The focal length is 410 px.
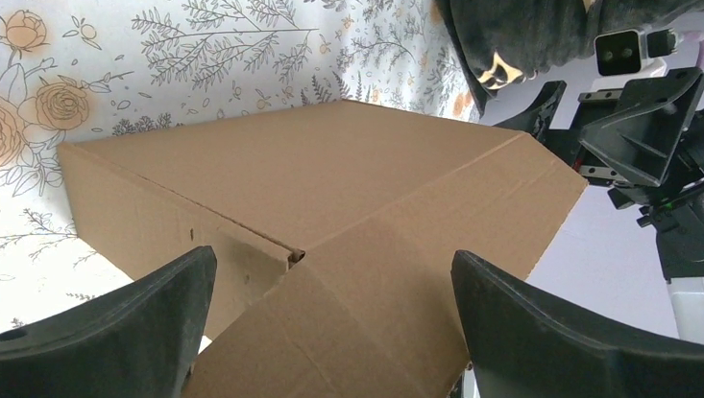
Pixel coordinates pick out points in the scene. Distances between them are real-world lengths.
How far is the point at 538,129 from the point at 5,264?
44.1cm

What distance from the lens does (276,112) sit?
34.6 centimetres

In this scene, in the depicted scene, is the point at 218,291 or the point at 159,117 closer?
the point at 218,291

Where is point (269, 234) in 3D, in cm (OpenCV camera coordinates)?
(-2.9, 1.3, 14.5)

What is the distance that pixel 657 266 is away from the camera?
71.5cm

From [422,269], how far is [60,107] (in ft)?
0.704

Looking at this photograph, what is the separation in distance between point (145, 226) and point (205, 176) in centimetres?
3.5

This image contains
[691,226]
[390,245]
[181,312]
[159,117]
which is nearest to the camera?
[181,312]

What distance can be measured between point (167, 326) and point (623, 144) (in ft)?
1.142

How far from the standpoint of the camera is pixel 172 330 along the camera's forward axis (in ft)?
0.353

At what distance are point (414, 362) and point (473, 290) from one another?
0.028 metres

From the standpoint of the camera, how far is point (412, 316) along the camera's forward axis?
13.6 cm

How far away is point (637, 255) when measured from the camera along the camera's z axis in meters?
0.730

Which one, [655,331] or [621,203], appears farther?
[655,331]

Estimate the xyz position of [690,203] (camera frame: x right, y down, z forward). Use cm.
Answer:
(32.6, 0.5, 40.2)

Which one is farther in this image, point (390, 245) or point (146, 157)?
point (146, 157)

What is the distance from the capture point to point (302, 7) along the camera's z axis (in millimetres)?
347

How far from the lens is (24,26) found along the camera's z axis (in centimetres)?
20.1

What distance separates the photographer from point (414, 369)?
123mm

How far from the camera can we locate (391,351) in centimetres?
12.4

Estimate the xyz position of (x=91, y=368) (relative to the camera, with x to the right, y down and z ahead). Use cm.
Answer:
(-4.7, 3.1, 7.2)

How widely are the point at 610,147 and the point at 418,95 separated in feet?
0.923

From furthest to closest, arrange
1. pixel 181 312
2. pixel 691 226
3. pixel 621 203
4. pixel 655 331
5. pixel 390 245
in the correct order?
pixel 655 331, pixel 621 203, pixel 691 226, pixel 390 245, pixel 181 312
